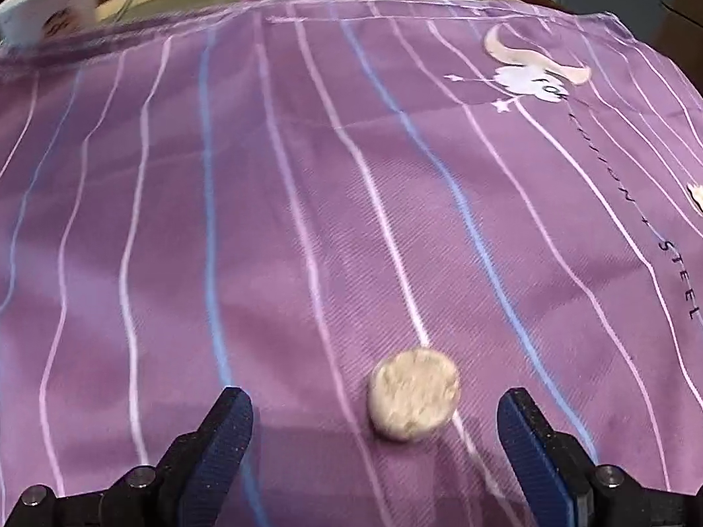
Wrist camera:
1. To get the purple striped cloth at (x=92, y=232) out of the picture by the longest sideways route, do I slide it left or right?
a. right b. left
a
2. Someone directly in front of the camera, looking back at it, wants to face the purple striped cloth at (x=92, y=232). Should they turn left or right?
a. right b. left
a
